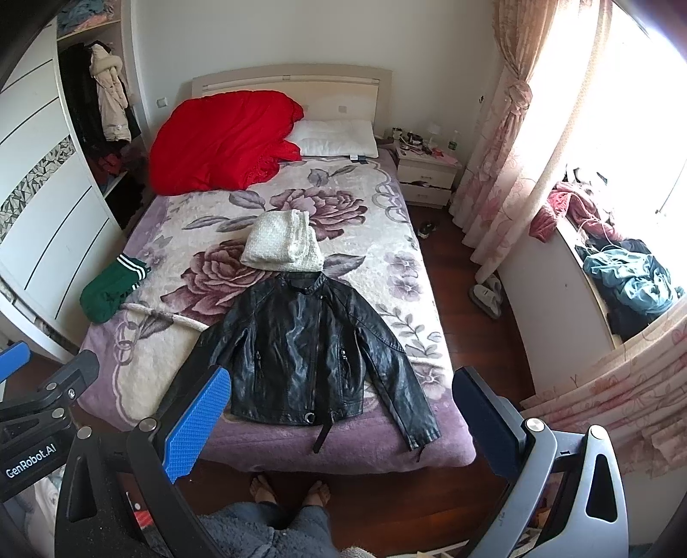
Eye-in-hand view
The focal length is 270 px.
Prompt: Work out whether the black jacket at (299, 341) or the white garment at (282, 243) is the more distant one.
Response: The white garment, it's more distant.

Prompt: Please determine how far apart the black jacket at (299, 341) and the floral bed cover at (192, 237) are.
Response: Estimated: 0.661 m.

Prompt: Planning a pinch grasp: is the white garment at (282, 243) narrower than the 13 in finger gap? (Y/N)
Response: Y.

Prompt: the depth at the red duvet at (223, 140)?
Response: About 1.087 m from the camera.

